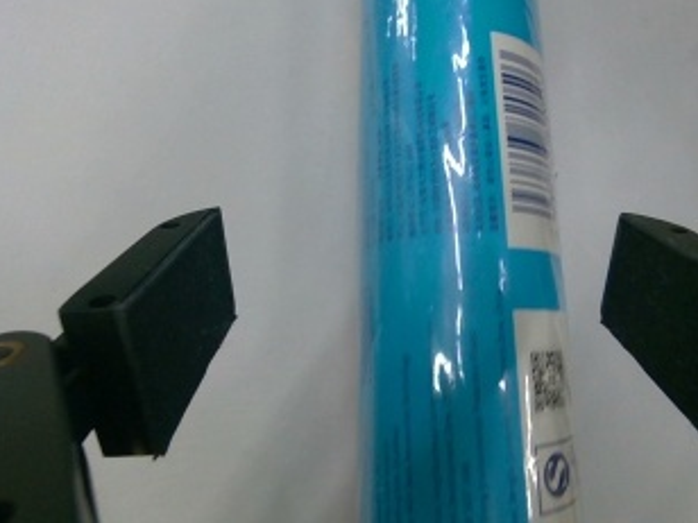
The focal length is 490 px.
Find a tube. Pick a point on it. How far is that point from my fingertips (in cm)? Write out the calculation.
Where the fingertips would meet: pixel (429, 260), depth ≈ 11.2 cm
Tube: pixel (461, 261), depth ≈ 12.1 cm
Ahead = object depth - fingertip depth = 12.1 - 11.2 = 0.9 cm
Right of the fingertips ≈ 0.9 cm
Down from the fingertips ≈ 0.0 cm
Distance = √(ahead² + right² + down²) = √(0.9² + 0.9² + 0.0²) = 1.3 cm
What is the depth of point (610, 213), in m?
0.183
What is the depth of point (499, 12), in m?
0.135
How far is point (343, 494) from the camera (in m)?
0.164
